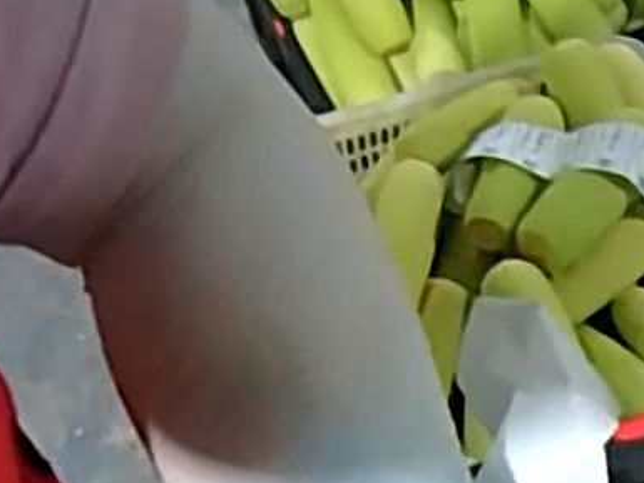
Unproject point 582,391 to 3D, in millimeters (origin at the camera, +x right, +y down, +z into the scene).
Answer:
(83, 48, 376)

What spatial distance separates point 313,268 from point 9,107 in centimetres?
9.6

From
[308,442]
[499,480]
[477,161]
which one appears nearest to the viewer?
[308,442]

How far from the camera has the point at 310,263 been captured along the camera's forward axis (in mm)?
347

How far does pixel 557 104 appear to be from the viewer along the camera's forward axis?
1212mm

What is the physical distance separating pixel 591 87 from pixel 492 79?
0.110m

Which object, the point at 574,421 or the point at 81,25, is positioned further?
the point at 574,421

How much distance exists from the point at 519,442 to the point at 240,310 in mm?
100

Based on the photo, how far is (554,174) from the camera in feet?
3.628

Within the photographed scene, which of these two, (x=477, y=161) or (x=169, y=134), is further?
(x=477, y=161)

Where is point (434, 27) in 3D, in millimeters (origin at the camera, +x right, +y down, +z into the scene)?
(132, -253, 1390)

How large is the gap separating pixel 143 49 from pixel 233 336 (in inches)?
3.25

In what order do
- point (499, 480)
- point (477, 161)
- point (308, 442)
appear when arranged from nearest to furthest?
point (308, 442) < point (499, 480) < point (477, 161)

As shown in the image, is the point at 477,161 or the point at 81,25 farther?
the point at 477,161

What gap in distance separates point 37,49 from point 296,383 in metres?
0.109

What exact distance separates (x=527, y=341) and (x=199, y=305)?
0.405 feet

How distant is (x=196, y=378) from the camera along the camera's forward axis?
32.8 centimetres

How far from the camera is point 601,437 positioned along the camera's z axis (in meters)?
0.370

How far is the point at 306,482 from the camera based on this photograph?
315 mm

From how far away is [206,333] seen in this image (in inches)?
12.87

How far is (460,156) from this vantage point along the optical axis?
3.785 ft

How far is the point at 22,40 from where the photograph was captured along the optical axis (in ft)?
0.990

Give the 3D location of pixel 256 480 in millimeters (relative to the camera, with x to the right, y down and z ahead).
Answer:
(-17, 63, 319)
